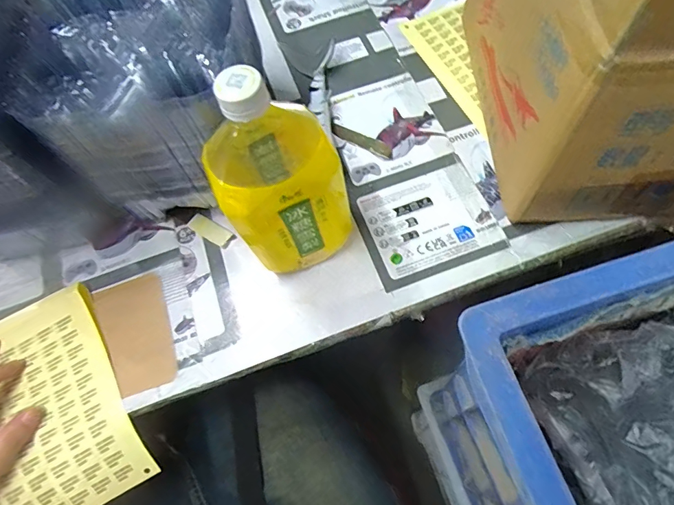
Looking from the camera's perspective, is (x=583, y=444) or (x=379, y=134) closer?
(x=583, y=444)

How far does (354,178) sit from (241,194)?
7.61 inches

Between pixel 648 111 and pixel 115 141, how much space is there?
0.372 m

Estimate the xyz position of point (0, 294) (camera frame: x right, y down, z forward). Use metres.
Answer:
(-0.330, 0.042, 0.438)

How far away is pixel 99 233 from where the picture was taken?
17.39 inches

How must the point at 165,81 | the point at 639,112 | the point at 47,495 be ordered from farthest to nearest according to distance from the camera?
the point at 47,495 → the point at 165,81 → the point at 639,112

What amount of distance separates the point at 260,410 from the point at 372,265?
8.88 inches

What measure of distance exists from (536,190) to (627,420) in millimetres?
209

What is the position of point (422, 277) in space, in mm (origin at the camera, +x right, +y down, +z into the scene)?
(81, 24, 411)

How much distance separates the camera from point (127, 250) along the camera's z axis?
0.451 meters

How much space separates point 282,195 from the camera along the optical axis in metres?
0.303

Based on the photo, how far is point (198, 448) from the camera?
50.2cm

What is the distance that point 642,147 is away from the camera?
0.307 m

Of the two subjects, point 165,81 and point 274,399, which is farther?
point 274,399

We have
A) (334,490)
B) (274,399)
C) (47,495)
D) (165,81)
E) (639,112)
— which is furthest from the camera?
(274,399)

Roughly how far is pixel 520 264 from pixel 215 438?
15.10 inches

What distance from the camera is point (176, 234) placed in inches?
17.72

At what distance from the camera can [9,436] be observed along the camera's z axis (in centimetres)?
36.3

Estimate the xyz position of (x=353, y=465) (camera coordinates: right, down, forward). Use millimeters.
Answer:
(18, 233, 473)

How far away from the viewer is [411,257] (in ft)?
1.376

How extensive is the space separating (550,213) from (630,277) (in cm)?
11.3

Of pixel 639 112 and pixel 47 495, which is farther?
pixel 47 495

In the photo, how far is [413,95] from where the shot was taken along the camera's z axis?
1.648 ft
